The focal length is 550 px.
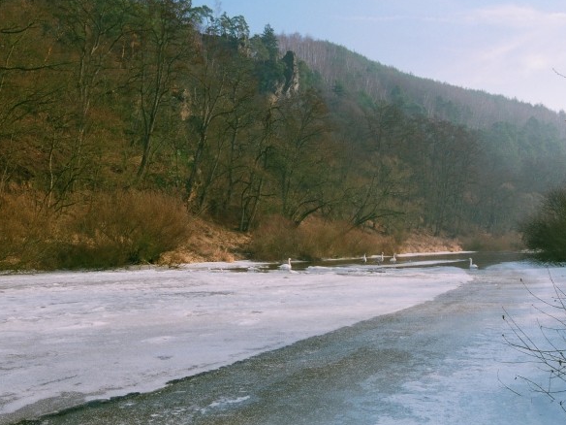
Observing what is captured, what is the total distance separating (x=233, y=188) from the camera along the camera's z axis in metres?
40.6

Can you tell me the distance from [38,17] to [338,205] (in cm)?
2600

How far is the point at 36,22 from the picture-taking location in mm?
20981

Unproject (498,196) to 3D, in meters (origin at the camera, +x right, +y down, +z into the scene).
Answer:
(28.46, -2.11, 72.43)

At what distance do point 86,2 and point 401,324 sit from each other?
79.1ft

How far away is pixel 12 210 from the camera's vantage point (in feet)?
54.8

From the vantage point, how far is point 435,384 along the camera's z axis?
5377 millimetres

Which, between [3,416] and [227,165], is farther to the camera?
[227,165]

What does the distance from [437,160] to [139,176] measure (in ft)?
158

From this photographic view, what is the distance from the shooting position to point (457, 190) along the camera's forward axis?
67775 mm

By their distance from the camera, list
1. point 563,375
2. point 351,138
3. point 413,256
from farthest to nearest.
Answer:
1. point 351,138
2. point 413,256
3. point 563,375

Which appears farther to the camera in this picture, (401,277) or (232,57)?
(232,57)

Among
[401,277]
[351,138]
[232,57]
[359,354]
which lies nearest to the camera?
[359,354]

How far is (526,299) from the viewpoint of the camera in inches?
504

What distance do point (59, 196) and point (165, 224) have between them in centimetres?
536

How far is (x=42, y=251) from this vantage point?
17600 mm

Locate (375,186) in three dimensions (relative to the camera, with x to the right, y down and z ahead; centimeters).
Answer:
(747, -208, 4419)

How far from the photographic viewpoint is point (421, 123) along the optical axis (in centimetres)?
6607

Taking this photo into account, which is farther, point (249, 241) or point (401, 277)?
point (249, 241)

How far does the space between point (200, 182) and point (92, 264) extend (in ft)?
60.1

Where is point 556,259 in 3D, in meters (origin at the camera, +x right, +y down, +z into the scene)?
(15.07, 2.59, 30.22)

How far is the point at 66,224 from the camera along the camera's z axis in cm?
1939

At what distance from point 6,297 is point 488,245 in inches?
2193
